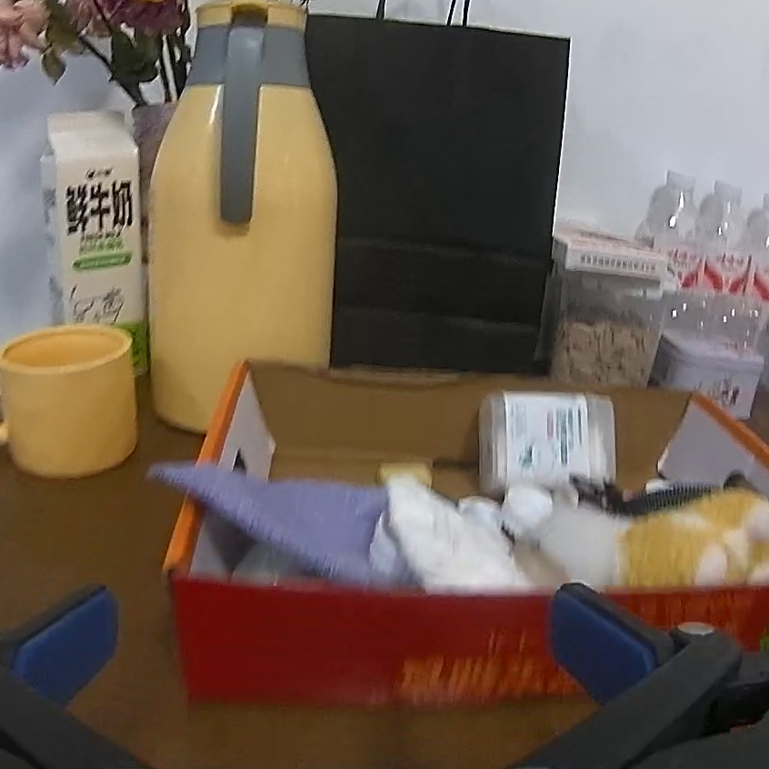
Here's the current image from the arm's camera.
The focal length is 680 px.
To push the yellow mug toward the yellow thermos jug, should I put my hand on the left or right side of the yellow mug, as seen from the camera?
Left.
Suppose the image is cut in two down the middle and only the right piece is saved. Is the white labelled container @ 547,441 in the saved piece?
Yes.
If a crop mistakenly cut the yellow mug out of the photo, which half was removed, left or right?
Left.
